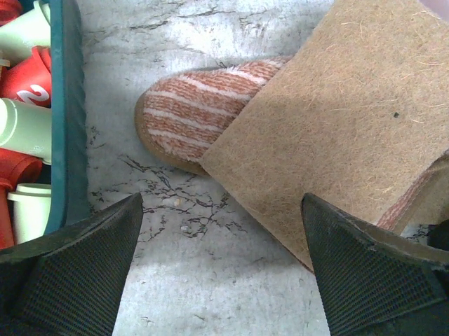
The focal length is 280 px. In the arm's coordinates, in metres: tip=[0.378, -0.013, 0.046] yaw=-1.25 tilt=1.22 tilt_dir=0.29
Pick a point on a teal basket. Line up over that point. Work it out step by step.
Teal basket: at (66, 175)
Going straight down, the gripper lands at: (213, 214)
Error right in the image ≈ -0.064 m
Error up in the image ≈ 0.003 m
Image right, in the arm's axes = (cos(yaw), sin(yaw)) = (cos(-1.25), sin(-1.25)) = (0.315, -0.949)
Image up, in the arm's axes = (-sin(yaw), cos(yaw)) = (0.949, 0.315)
Move = error right × image right + error up × image up = -0.064 × (0.315, -0.949) + 0.003 × (0.949, 0.315) = (-0.017, 0.062) m
Target = tip + move = (0.378, -0.013) + (-0.017, 0.062) = (0.361, 0.049) m
Length of the move = √((-0.017)² + 0.062²) = 0.064 m
Lined up already (within 0.02 m)? 0.064 ≥ 0.02, so no
